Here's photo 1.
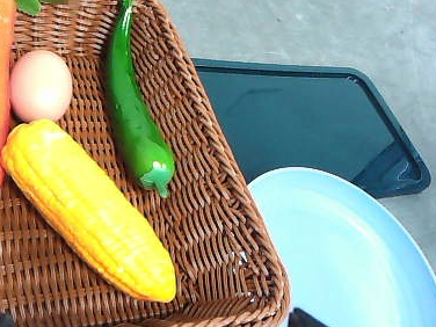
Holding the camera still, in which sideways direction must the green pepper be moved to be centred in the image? Right
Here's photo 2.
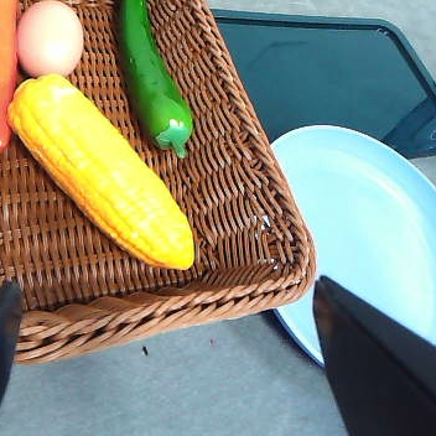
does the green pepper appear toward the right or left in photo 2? Left
